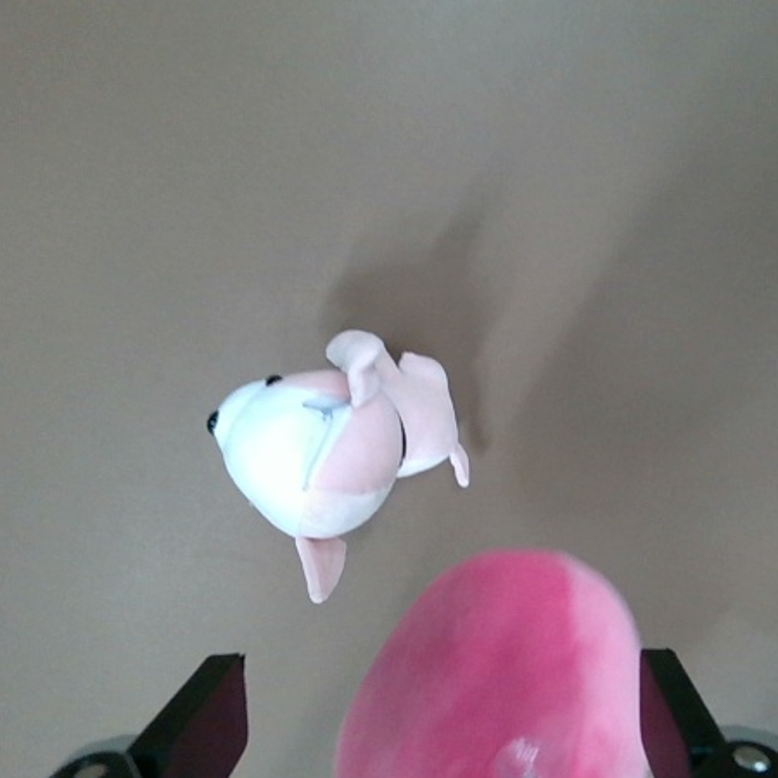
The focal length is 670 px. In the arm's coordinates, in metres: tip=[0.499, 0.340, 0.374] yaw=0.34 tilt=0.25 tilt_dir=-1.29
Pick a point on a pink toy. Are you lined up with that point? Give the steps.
Pink toy: pixel (315, 445)
Going straight down, the gripper lands at: (473, 320)
Offset right in the picture ≈ -0.087 m
Offset up in the picture ≈ -0.032 m
Picture right, in the arm's axes = (cos(yaw), sin(yaw)) = (cos(0.34), sin(0.34)) = (0.943, 0.333)
Picture up, in the arm's axes = (-sin(yaw), cos(yaw)) = (-0.333, 0.943)
Move = offset right · picture right + offset up · picture up = -0.087 · (0.943, 0.333) + (-0.032) · (-0.333, 0.943) = (-0.071, -0.059) m
New position = tip + move = (0.499, 0.340) + (-0.071, -0.059) = (0.428, 0.281) m
Distance to move = √((-0.071)² + (-0.059)²) = 0.092 m
Lined up (within 0.02 m)? 0.092 ≥ 0.02, so no
